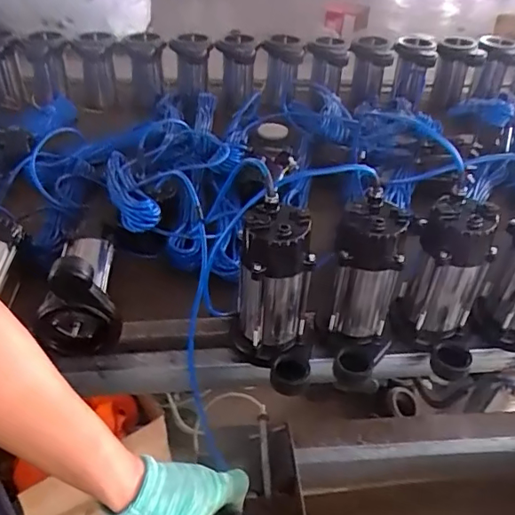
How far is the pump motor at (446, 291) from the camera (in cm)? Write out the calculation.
Edge pixels: (476, 200), (433, 372)
Actual span ≈ 25.8 cm
Span in the image = √((476 - 433)² + (372 - 200)²) = 177 px
Focal length ≈ 520 px
Depth = focal length × actual span / span in the image = 520 × 25.8 / 177 = 75.8 cm
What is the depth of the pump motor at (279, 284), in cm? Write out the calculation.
Edge pixels: (286, 204), (277, 391)
Actual span ≈ 26.0 cm
Span in the image = √((286 - 277)² + (391 - 204)²) = 187 px
Depth = focal length × actual span / span in the image = 520 × 26.0 / 187 = 72.3 cm
